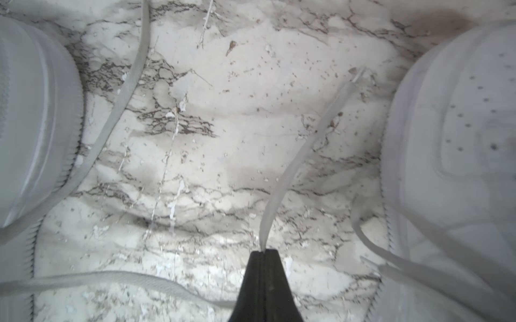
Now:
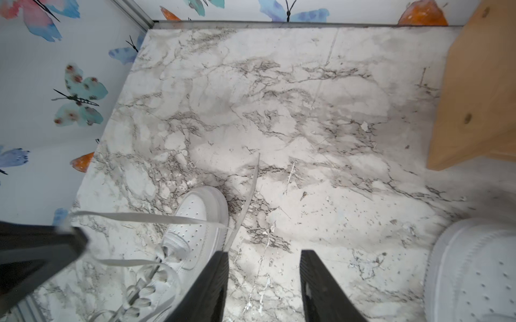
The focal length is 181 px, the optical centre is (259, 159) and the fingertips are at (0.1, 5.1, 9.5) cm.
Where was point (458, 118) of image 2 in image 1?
out of view
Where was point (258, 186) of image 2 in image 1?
[152, 38]
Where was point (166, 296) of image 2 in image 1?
out of view
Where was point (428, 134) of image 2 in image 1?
out of view
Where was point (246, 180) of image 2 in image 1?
[127, 30]
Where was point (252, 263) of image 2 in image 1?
[152, 165]
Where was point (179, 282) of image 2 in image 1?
out of view
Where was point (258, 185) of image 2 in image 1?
[152, 36]
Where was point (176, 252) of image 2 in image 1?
out of view
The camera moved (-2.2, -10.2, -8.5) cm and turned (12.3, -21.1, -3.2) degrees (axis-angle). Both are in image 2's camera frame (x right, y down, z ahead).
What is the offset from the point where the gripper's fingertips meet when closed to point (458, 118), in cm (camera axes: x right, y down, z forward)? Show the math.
Same point in image 1: out of view, so can't triangulate
Depth by eye ≈ 16.9 cm
Right of the camera ≈ 18.7 cm
Down from the camera ≈ -3.6 cm
From the fingertips = (right, down, depth) - fingertips = (18.7, -3.6, 16.9) - (0.1, 5.1, 9.5) = (18.6, -8.7, 7.4) cm
Between the fingers? no
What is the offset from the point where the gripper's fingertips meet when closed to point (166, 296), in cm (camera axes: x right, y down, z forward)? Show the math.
Same point in image 1: out of view, so can't triangulate
Depth by eye ≈ 21.4 cm
Right of the camera ≈ -11.0 cm
Down from the camera ≈ 15.1 cm
From the fingertips = (right, down, depth) - fingertips = (-11.0, 15.1, 21.4) - (0.1, 5.1, 9.5) = (-11.1, 10.0, 11.9) cm
Between the fingers? no
